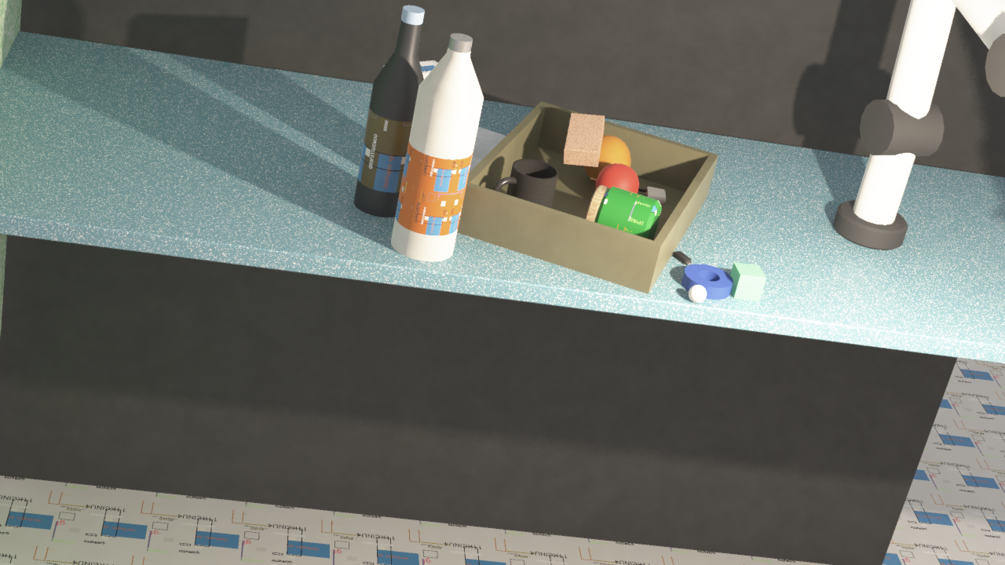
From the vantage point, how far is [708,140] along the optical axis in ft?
9.615

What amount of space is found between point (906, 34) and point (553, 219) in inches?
25.05

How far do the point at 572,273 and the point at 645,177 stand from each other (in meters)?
0.398

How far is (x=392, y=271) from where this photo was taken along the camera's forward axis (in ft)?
7.514

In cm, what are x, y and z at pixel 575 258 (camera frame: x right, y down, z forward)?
(10.3, -3.4, 237.3)

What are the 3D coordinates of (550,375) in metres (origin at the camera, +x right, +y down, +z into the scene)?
(0.091, 0.179, 3.253)

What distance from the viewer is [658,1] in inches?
114.70

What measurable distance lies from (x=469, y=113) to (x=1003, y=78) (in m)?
0.725

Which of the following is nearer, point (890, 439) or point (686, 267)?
point (686, 267)

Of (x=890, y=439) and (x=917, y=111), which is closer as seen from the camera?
(x=917, y=111)

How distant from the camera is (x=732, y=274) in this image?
2.413 metres

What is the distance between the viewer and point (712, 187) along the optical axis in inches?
108.10

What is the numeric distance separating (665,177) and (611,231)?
0.392 m

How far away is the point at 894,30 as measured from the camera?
297.4 cm

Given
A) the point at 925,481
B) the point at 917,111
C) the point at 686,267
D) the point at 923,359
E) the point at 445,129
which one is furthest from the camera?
the point at 925,481

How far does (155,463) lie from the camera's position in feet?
10.741

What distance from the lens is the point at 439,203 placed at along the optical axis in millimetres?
2279

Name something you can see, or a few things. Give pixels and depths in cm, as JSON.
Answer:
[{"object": "plug", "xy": [654, 194], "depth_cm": 263.5}, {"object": "jar", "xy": [625, 211], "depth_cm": 240.8}]
